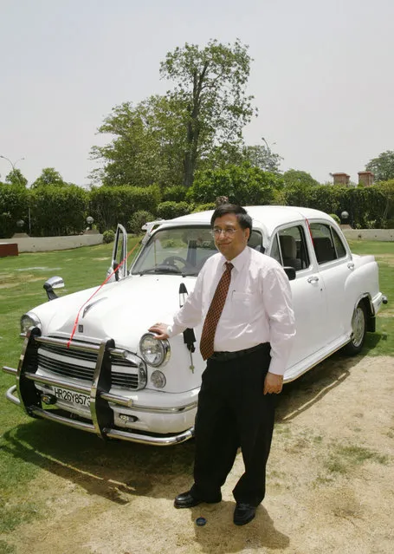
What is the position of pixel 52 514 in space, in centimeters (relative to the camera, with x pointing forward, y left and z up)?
(356, 97, -160)

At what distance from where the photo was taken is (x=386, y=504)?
11.6 feet

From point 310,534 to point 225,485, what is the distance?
31.7 inches

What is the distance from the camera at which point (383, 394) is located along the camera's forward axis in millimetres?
5508

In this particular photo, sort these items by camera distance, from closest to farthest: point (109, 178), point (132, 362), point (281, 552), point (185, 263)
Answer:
1. point (281, 552)
2. point (132, 362)
3. point (185, 263)
4. point (109, 178)

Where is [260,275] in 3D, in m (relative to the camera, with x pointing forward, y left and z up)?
(3.16, -0.38, 0.01)

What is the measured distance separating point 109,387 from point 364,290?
3958mm

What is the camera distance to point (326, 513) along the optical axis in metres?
3.46

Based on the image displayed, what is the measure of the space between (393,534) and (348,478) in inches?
27.0

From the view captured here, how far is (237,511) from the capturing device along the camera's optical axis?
3.38 m

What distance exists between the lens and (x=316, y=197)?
32.6 metres

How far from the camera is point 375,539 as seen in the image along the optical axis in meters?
3.17

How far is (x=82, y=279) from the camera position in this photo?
1442 cm

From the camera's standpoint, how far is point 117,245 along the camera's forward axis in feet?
17.8

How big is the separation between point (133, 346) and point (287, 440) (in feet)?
5.32

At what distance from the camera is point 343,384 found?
231 inches

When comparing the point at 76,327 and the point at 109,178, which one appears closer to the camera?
the point at 76,327

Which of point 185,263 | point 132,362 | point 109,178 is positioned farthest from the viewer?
point 109,178

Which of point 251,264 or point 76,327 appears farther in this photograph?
point 76,327

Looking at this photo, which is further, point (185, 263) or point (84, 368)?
point (185, 263)

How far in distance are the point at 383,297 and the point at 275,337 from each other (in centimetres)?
482

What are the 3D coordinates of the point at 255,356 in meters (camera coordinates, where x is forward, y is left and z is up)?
(3.18, -0.35, -0.48)

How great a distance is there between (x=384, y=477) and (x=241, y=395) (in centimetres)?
150
